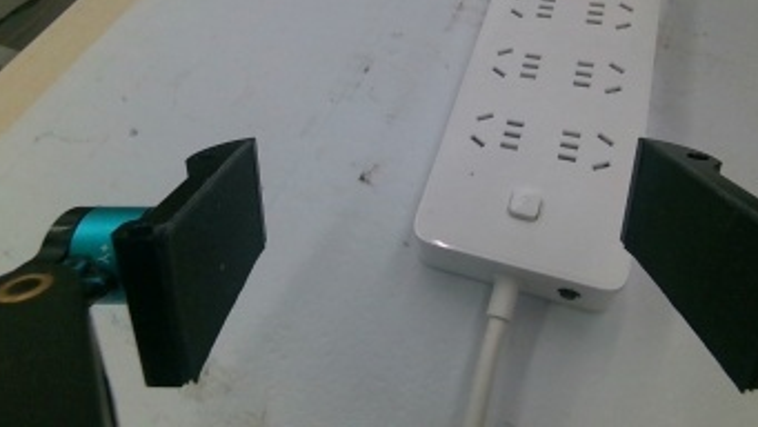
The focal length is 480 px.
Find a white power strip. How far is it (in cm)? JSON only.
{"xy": [523, 205], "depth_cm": 19.8}
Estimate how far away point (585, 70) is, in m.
0.235
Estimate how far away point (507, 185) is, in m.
0.206
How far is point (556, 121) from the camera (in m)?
0.221
